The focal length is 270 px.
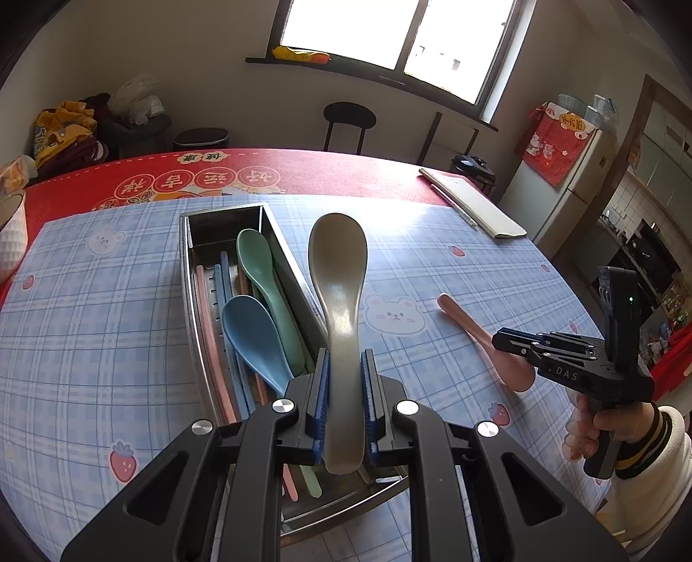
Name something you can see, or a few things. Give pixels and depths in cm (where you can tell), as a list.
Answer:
- beige spoon (340, 277): 14.9 cm
- steel tray (197, 277)
- metal tray (225, 260): 24.6 cm

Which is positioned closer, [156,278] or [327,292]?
[327,292]

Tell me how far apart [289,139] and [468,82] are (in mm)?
1248

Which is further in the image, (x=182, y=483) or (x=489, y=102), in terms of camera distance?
(x=489, y=102)

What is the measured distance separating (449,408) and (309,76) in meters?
1.273

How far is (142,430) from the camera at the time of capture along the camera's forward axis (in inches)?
5.03

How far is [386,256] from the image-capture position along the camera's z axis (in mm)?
327

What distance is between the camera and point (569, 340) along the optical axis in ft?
0.650

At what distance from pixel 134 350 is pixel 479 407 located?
0.309m

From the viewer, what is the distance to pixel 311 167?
1.507 feet

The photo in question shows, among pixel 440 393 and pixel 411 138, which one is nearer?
pixel 440 393

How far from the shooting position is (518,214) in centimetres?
155.2

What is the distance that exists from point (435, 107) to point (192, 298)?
1558 mm

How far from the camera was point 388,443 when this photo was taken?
2.64 inches

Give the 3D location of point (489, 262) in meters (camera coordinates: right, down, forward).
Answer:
(0.238, -0.041, 0.389)

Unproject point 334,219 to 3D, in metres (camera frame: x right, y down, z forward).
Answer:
(-0.006, -0.042, 0.162)

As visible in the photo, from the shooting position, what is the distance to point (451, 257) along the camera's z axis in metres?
0.365

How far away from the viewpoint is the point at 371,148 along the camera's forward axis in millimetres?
1283
